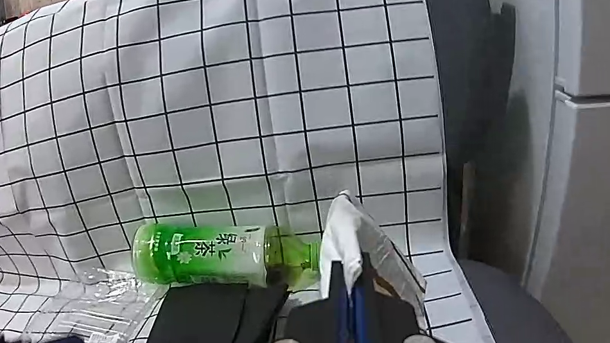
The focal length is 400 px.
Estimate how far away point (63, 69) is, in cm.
33.6
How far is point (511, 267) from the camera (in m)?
0.556
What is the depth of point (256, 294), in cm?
35.8
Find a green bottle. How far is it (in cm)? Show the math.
Position in the image: (256, 254)
Endpoints: (224, 282), (227, 226)
Span in pixels = sqrt((227 - 224)**2 + (282 - 226)**2) = 56 px
Actual span ~ 5.6 cm
Distance from the camera = focal length * actual span / span in pixels = 400 * 5.6 / 56 = 40.0 cm
